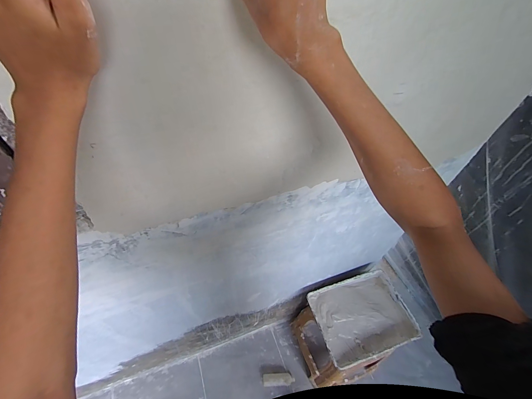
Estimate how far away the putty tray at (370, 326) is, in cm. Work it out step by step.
Endpoints: (326, 347), (410, 312)
Actual span ≈ 36.2 cm
Span in pixels = √((410 - 326)² + (347 - 312)²) = 91 px
Focal length ≈ 250 px
Depth = focal length × actual span / span in pixels = 250 × 36.2 / 91 = 99.5 cm
